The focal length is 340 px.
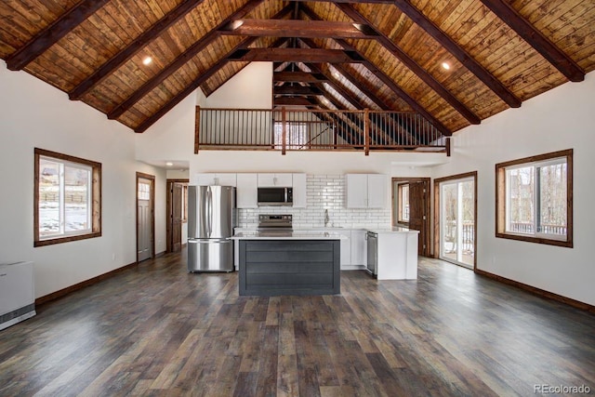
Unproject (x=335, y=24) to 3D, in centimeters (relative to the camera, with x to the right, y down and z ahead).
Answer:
(66, -305, 604)

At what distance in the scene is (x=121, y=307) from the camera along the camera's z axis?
14.5ft

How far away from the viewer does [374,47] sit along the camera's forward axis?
22.0ft

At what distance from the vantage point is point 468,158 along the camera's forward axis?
6.97 meters

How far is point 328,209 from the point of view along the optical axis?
7.39 meters

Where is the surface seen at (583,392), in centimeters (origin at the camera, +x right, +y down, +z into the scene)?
(199, 135, 240)

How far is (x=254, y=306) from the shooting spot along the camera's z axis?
14.6 feet

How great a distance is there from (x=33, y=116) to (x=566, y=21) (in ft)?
21.5

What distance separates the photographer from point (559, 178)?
16.1 ft

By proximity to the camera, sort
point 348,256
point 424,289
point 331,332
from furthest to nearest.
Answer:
point 348,256 > point 424,289 > point 331,332

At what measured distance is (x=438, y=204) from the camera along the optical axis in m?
8.45

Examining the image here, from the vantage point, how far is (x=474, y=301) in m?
4.70

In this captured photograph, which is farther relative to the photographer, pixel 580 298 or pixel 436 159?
pixel 436 159

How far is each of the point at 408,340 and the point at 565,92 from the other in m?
4.01

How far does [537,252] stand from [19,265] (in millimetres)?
6775

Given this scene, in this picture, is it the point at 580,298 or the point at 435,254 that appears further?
the point at 435,254

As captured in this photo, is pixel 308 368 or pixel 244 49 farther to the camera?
pixel 244 49

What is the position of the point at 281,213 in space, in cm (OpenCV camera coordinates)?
(-35, 32, 733)

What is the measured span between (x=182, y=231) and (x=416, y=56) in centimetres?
819

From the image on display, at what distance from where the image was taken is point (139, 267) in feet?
23.8

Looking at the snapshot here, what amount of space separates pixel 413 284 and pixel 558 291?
1.92m

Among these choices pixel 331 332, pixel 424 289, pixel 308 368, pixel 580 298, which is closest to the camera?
pixel 308 368

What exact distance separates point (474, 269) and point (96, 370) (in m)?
6.45
